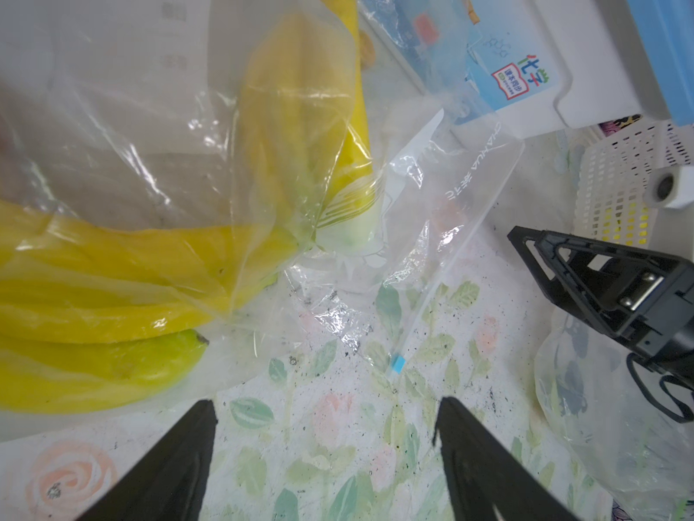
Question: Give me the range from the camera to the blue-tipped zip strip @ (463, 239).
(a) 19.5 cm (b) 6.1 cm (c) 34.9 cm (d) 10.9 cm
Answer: c

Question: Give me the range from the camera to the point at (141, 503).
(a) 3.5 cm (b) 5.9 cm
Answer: b

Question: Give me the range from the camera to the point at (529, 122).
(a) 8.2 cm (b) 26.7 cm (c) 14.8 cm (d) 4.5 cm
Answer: b

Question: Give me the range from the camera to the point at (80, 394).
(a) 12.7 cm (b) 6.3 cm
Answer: a

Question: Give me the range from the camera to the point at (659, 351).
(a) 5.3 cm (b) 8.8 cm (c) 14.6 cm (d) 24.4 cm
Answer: d

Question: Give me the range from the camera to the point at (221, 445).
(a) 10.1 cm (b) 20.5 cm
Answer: b

